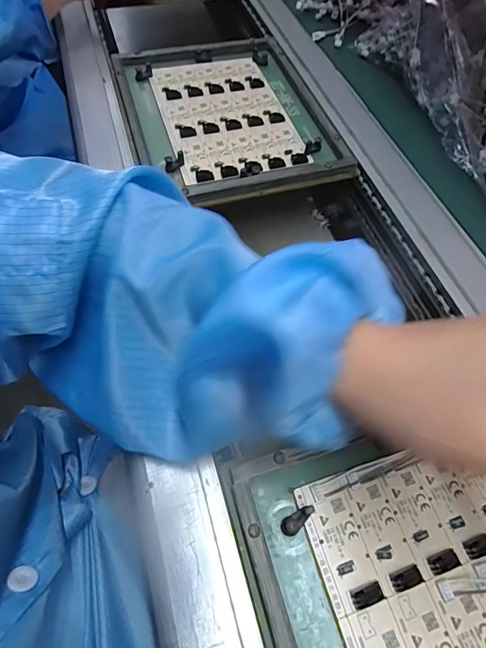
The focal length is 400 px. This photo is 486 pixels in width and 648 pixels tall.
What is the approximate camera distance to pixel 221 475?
0.25 meters

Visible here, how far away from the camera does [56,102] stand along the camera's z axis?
655 mm

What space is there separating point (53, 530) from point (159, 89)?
1.470 feet

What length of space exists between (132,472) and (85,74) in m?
0.45

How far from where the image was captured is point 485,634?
8.71 inches

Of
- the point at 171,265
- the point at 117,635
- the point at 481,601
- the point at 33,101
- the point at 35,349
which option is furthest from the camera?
the point at 33,101

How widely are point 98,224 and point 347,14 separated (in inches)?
19.52

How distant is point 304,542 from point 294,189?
289mm

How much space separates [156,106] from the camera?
42.0 cm

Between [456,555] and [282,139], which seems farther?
[282,139]

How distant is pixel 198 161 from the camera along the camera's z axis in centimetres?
38.1

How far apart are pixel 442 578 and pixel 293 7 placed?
2.111ft

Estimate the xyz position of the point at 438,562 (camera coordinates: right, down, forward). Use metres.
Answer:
(0.110, 0.134, 0.233)

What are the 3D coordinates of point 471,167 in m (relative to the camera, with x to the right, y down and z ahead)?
(0.216, -0.149, 0.366)

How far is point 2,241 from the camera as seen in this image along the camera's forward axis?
8.06 inches

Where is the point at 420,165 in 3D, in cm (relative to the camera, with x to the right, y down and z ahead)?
(20.2, -18.1, 44.0)

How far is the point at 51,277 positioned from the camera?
0.22 meters

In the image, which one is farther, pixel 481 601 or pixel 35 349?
pixel 35 349

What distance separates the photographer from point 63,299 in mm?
227

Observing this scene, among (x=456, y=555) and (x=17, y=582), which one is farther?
(x=17, y=582)

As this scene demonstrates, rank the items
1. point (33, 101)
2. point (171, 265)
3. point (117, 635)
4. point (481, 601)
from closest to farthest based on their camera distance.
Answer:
1. point (171, 265)
2. point (481, 601)
3. point (117, 635)
4. point (33, 101)

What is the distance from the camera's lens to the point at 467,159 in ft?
1.21

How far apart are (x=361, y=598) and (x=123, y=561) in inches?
10.80
